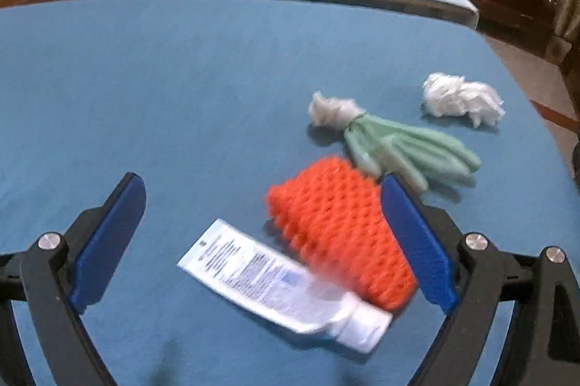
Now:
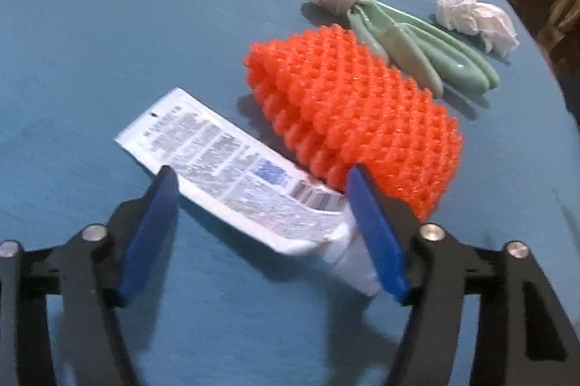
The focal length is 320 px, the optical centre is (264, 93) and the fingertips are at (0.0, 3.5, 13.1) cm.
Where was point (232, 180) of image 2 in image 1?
[265, 287]
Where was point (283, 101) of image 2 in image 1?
[295, 229]
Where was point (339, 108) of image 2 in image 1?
[336, 231]
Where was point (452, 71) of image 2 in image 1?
[435, 168]
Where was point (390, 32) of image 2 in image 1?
[380, 149]
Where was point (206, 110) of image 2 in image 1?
[241, 234]
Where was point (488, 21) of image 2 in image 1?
[474, 101]
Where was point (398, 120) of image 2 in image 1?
[380, 234]
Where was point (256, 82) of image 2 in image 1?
[275, 214]
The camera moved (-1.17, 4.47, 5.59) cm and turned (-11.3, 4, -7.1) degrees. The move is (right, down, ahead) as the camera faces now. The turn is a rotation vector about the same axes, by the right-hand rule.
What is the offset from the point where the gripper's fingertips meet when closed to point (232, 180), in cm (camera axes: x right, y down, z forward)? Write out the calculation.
Same point in image 1: (265, 287)
Lens distortion: too large to triangulate
Estimated depth ≈ 13.6 cm
Right of the camera = (x − centre x) × depth / focal length = (232 − 264) × 13.6 / 320 = -1.4 cm
Down from the camera = (y − centre y) × depth / focal length = (180 − 93) × 13.6 / 320 = 3.7 cm
From the fingertips = (right, down, depth) − fingertips = (-1.4, 3.7, 13.6) − (0.0, 3.5, 13.1) = (-1.4, 0.2, 0.5) cm
If I closed now, would that point be between the fingertips? yes
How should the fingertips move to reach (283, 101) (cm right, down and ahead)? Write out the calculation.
Same point in image 1: (295, 229)
Lens distortion: too large to triangulate
Estimated depth ≈ 14.9 cm
Right of the camera = (x − centre x) × depth / focal length = (283 − 264) × 14.9 / 320 = 0.9 cm
Down from the camera = (y − centre y) × depth / focal length = (101 − 93) × 14.9 / 320 = 0.4 cm
From the fingertips = (right, down, depth) − fingertips = (0.9, 0.4, 14.9) − (0.0, 3.5, 13.1) = (0.9, -3.1, 1.8) cm
If I closed now, would that point be between the fingertips? no
